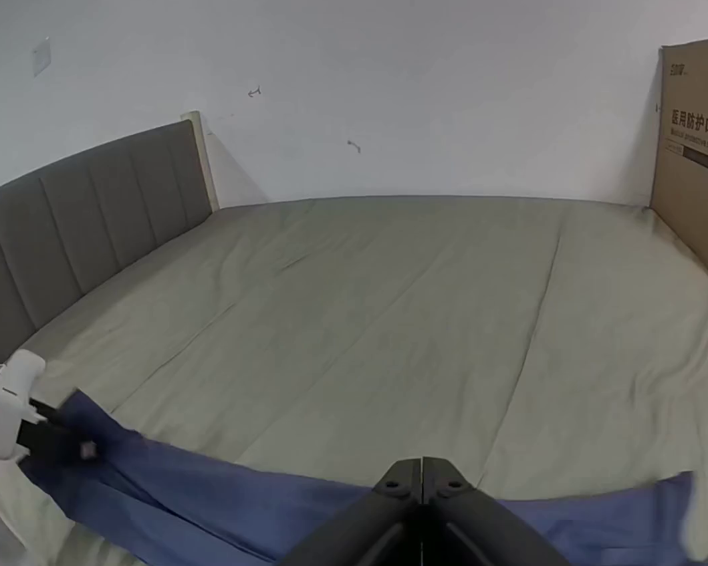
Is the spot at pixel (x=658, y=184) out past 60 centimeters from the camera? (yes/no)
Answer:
yes
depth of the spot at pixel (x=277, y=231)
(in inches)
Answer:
roughly 39.5 inches
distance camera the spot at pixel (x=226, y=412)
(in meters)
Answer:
roughly 0.428 meters
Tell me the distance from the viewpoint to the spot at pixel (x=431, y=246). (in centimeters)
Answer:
roughly 76.7 centimeters
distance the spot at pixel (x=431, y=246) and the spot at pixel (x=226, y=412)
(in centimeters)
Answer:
roughly 51.7 centimeters
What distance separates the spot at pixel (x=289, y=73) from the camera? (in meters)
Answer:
roughly 1.107 meters
